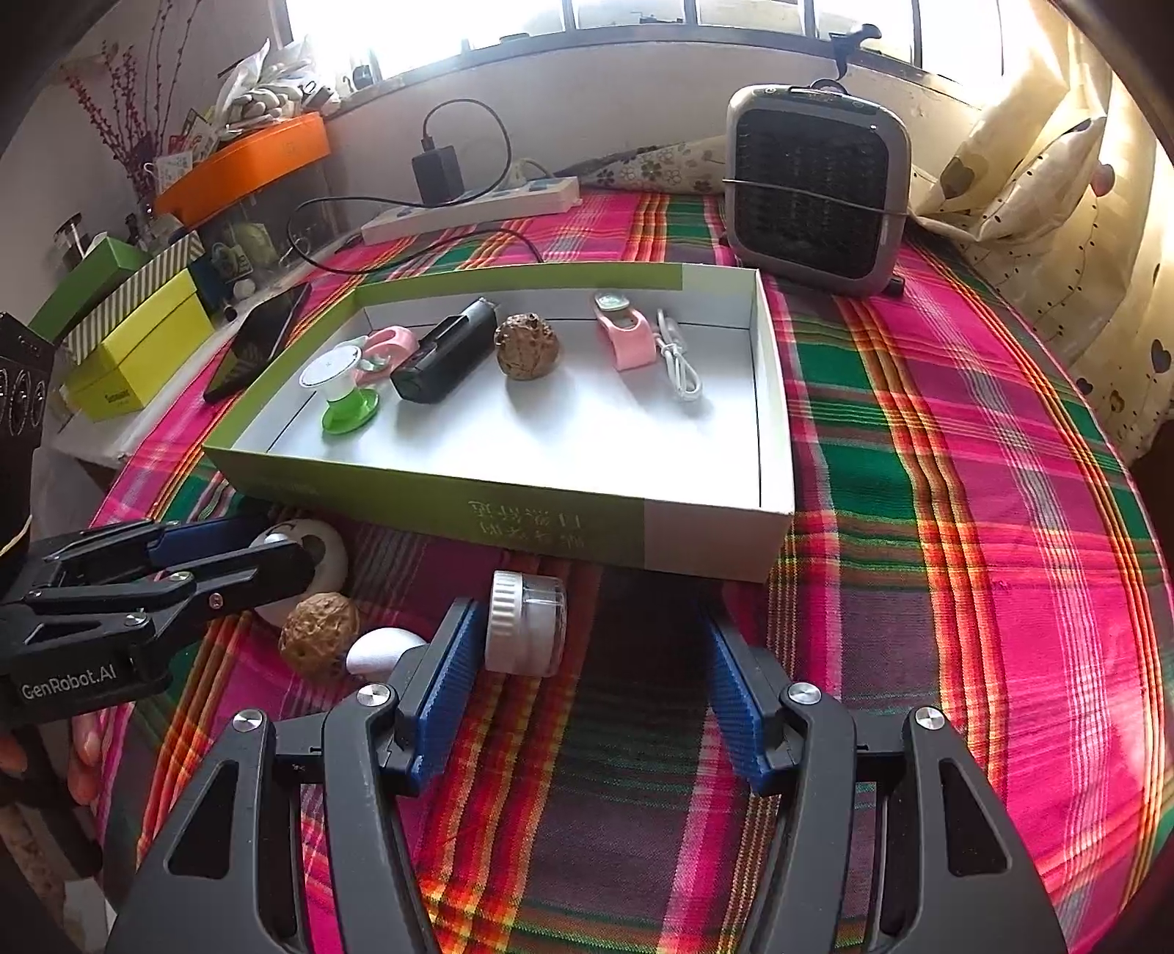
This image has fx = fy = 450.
**Question:** Which way must the white egg-shaped toy move to reach the small white jar, left or right?
**Answer:** right

**Question:** If the robot picked up the loose walnut, would it need to carry it left or right to reach the grey fan heater?
**Answer:** right

**Question:** If the small white jar were picked up and set down at the green-and-white open box seen at (704, 535), which way would it have moved across the image: left or right?
**Answer:** right

**Question:** Hey, can you tell me whether the loose walnut is closer to the camera or farther from it than the grey fan heater?
**Answer:** closer

